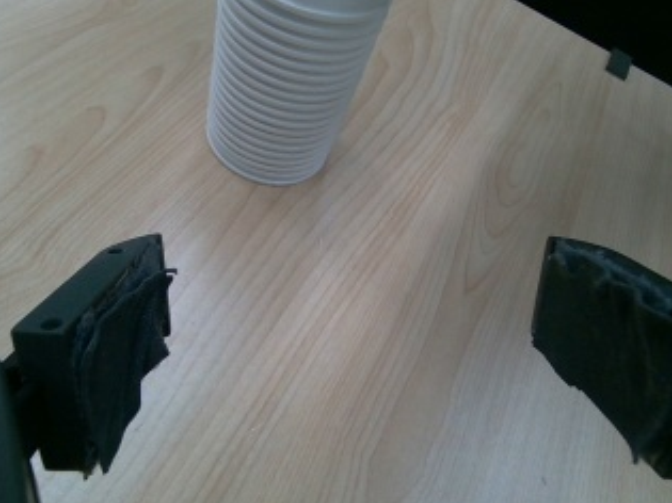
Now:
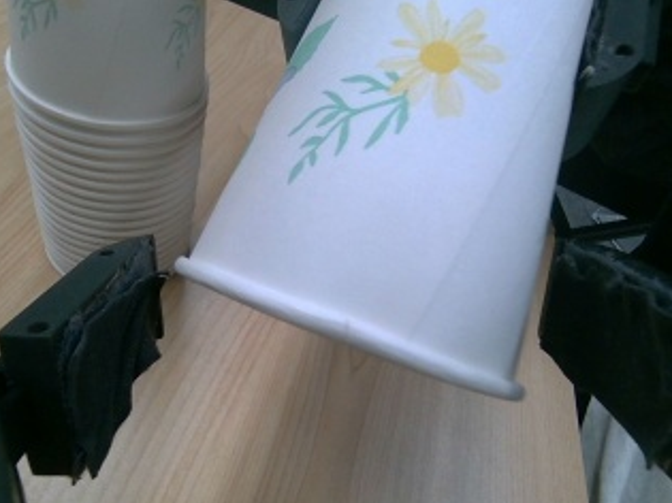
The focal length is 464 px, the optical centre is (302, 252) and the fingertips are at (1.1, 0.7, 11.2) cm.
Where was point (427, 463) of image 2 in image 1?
[525, 385]
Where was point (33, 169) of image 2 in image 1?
[220, 47]
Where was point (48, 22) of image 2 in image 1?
out of view
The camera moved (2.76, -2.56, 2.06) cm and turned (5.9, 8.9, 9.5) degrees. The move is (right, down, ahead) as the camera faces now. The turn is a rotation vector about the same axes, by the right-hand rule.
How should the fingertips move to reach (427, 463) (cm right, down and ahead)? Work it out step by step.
In image 1: (525, 385)
Lens distortion: small
Corrected for the turn = (525, 385) rotated by (-5.9, -8.9, -9.5) degrees = (469, 396)
Parallax in y = 396 - 463 = -67 px
Pixels from centre = 396 - 252 = 144 px
Depth = (focal length · move down - pixels from centre · move ahead) / parallax = (464 · (-2.56) - 144 · 2.06) / (-67) = (-1187.84 - 296.64) / (-67) = -1484.48 / (-67) = 22.2 cm
Right of the camera = (x - centre x) · depth / focal length = (427 - 302) · 22.2 / 464 = 6.0 cm
Down from the camera = (y - centre y) · depth / focal length = (463 - 252) · 22.2 / 464 = 10.1 cm
Offset = (right, down, depth) - fingertips = (6.0, 10.1, 22.2) - (1.1, 0.7, 11.2) = (4.9, 9.4, 11.0) cm
Is that point where the fingertips would close? no
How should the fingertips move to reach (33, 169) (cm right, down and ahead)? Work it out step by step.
In image 1: (220, 47)
Lens distortion: small
Corrected for the turn = (220, 47) rotated by (-5.9, -8.9, -9.5) degrees = (118, 116)
Parallax in x = 118 - 33 = 85 px
Pixels from centre = 118 - 302 = -184 px
Depth = (focal length · move right - pixels from centre · move ahead) / parallax = (464 · 2.76 - (-184) · 2.06) / 85 = (1280.64 - (-379.04)) / 85 = 1659.68 / 85 = 19.5 cm
Right of the camera ≈ -11.5 cm
Down from the camera ≈ -3.5 cm
Offset = (right, down, depth) - fingertips = (-11.5, -3.5, 19.5) - (1.1, 0.7, 11.2) = (-12.6, -4.2, 8.3) cm
Is that point where the fingertips would close? no
